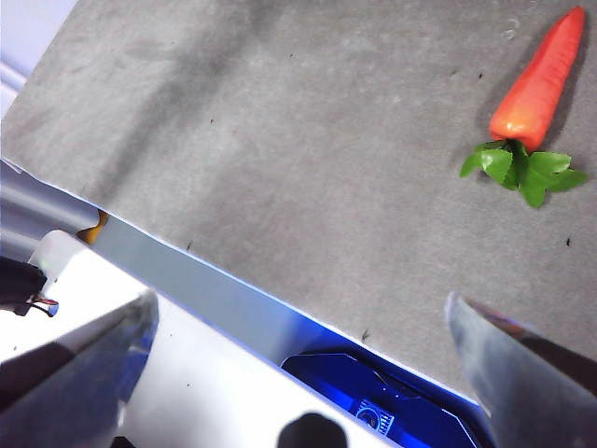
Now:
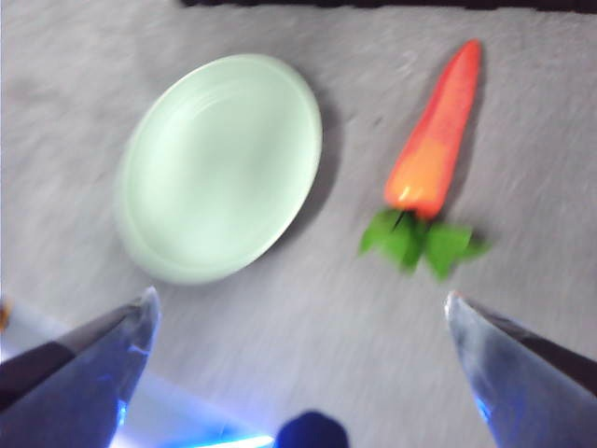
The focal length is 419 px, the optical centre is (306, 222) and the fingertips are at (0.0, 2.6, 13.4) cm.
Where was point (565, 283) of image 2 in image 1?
out of view
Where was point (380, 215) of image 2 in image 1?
[482, 146]
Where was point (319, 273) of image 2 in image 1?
[418, 197]
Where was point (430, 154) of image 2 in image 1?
[535, 94]
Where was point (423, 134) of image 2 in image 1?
[529, 79]
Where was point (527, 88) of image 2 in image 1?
out of view
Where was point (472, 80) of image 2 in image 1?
[576, 40]
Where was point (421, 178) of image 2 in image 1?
[525, 113]
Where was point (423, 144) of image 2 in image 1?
[528, 86]
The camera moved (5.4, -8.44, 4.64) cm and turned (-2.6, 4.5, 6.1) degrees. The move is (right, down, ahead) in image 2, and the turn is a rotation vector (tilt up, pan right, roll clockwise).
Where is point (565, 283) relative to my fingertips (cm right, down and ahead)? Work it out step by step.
In image 1: out of view, so can't triangulate
Depth by eye ≈ 26.1 cm
Right of the camera = (x − centre x) × depth ÷ focal length = (565 − 306) × 26.1 ÷ 419 = 16.1 cm
Down from the camera = (y − centre y) × depth ÷ focal length = (283 − 222) × 26.1 ÷ 419 = 3.8 cm
Offset = (right, down, depth) − fingertips = (16.1, 3.8, 26.1) − (0.0, 2.6, 13.4) = (16.1, 1.2, 12.7) cm
Would closing now pinch that exact spot? no
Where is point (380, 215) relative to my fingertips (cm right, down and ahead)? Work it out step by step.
In image 1: (482, 146)
Lens distortion: small
With the camera's turn undone = (482, 146) rotated by (2.6, -4.5, -6.1) degrees = (436, 112)
Disparity in y = 112 − 215 = -103 px
Pixels from centre = 112 − 222 = -110 px
Depth = (focal length × move down − pixels from centre × move ahead) ÷ disparity = (419 × (-8.44) − (-110) × 4.64) ÷ (-103) = (-3536.36 − (-510.4)) ÷ (-103) = -3025.96 ÷ (-103) = 29.4 cm
Right of the camera = (x − centre x) × depth ÷ focal length = (380 − 306) × 29.4 ÷ 419 = 5.2 cm
Down from the camera = (y − centre y) × depth ÷ focal length = (215 − 222) × 29.4 ÷ 419 = -0.5 cm
Offset = (right, down, depth) − fingertips = (5.2, -0.5, 29.4) − (0.0, 2.6, 13.4) = (5.2, -3.1, 16.0) cm
Would closing now pinch that exact spot? no
